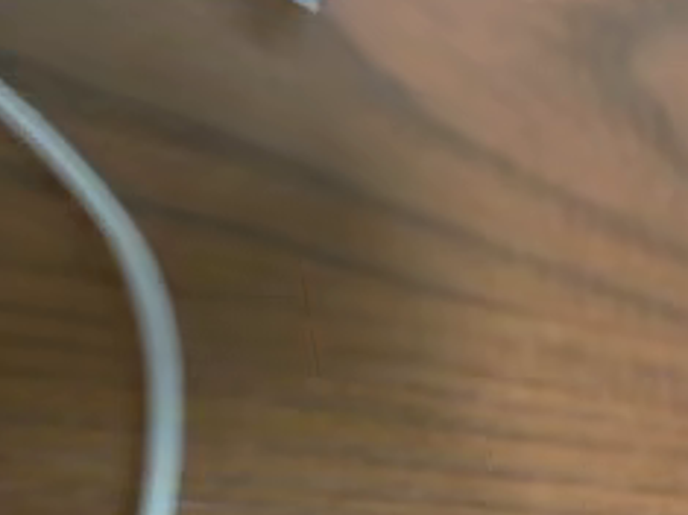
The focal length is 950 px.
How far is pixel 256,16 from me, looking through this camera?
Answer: 7.2 inches
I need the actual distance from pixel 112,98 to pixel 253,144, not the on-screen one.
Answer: 1.0 inches
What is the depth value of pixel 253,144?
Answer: 7.0 inches
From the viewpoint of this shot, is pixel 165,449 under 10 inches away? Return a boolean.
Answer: true
